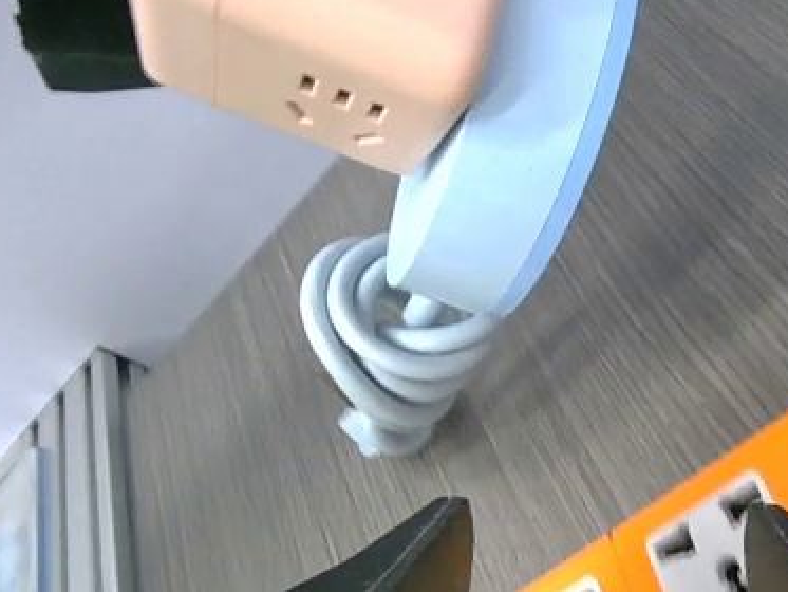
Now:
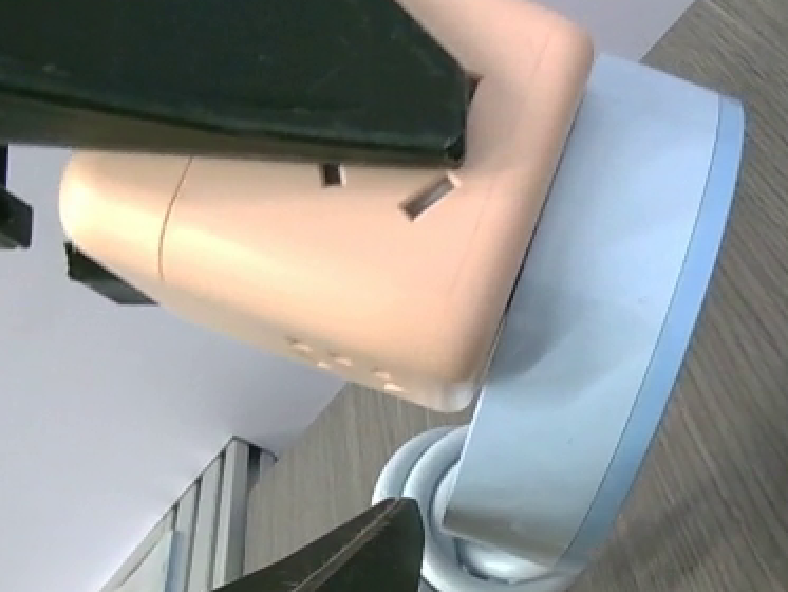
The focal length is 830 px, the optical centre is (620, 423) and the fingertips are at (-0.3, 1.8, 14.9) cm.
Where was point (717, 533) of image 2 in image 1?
[612, 327]
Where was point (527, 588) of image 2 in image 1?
[451, 359]
